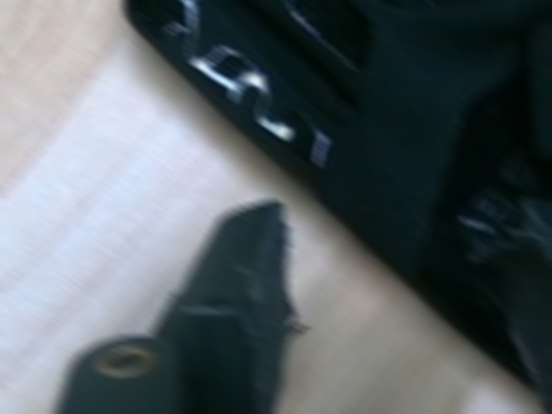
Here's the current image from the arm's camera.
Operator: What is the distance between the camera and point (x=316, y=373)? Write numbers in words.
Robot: One hundred thirteen millimetres.
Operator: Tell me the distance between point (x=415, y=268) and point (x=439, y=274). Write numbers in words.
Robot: Five millimetres.
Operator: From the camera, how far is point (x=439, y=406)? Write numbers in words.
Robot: One hundred ten millimetres.
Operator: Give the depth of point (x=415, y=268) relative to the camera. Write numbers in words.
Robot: One hundred seventeen millimetres.
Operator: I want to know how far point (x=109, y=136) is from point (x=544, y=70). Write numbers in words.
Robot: Eighty-six millimetres.
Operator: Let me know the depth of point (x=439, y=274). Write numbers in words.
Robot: One hundred thirteen millimetres.
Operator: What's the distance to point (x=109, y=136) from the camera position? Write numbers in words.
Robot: One hundred thirty-two millimetres.
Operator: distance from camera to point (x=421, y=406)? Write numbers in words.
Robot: One hundred ten millimetres.
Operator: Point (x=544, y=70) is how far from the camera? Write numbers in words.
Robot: One hundred twenty-five millimetres.
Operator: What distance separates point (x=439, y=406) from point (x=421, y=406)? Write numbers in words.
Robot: Three millimetres.
